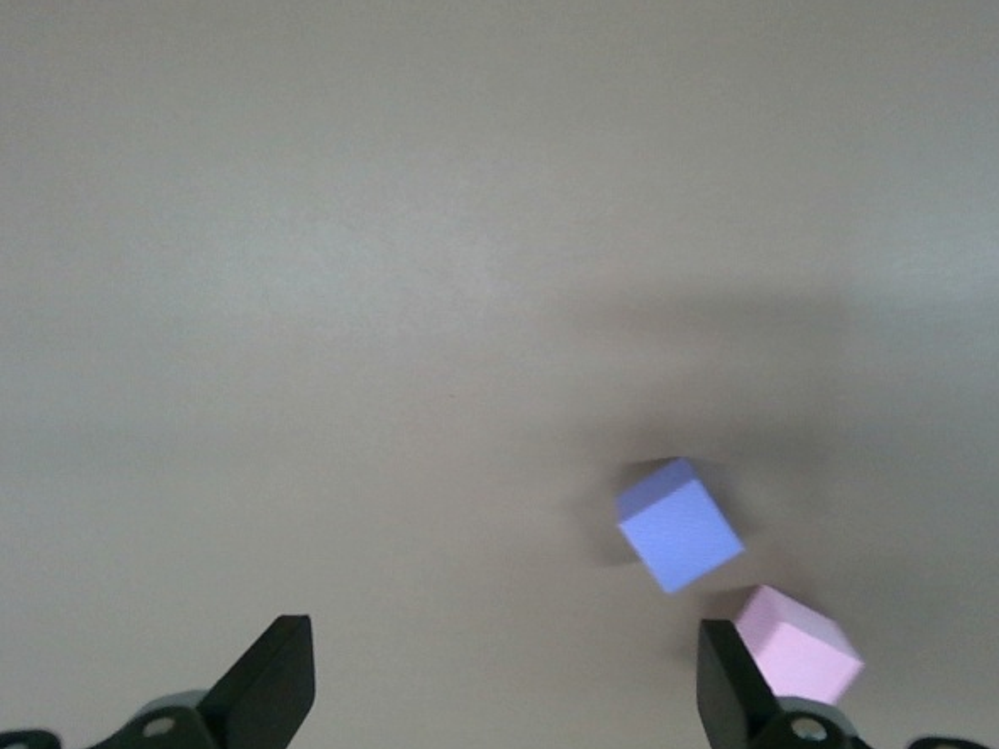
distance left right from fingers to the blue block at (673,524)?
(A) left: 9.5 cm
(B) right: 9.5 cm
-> (B) right: 9.5 cm
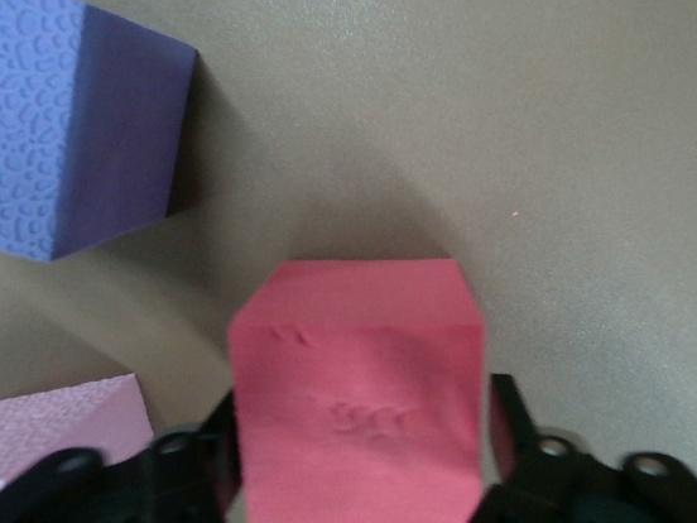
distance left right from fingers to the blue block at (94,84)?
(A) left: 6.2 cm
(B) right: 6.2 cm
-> (A) left: 6.2 cm
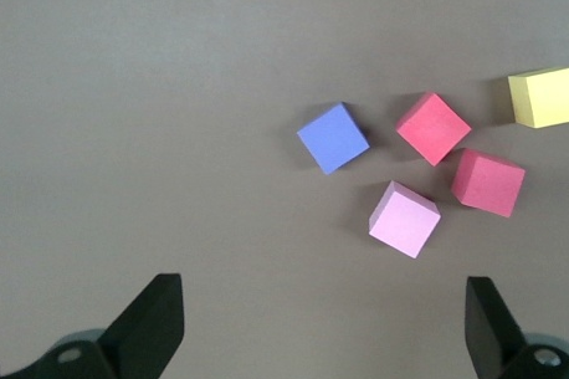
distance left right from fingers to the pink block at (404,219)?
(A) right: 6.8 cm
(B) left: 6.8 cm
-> (A) right: 6.8 cm
